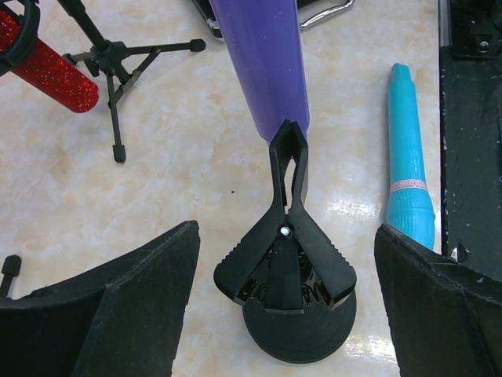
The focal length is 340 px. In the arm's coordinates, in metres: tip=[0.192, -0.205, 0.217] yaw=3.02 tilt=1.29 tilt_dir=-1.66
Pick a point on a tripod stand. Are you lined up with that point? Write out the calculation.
Tripod stand: pixel (107, 54)
Going straight down, the gripper lands at: (283, 232)
Error right in the picture ≈ -0.216 m
Error up in the picture ≈ 0.252 m
Picture right, in the arm's axes = (cos(yaw), sin(yaw)) = (cos(3.02), sin(3.02)) = (-0.993, 0.121)
Picture up, in the arm's axes = (-sin(yaw), cos(yaw)) = (-0.121, -0.993)
Move = error right × picture right + error up × picture up = -0.216 × (-0.993, 0.121) + 0.252 × (-0.121, -0.993) = (0.184, -0.276) m
New position = tip + move = (0.192, -0.205) + (0.184, -0.276) = (0.376, -0.481) m
Length of the move = √(0.184² + (-0.276)²) = 0.332 m
Lined up (within 0.02 m)? 0.332 ≥ 0.02, so no
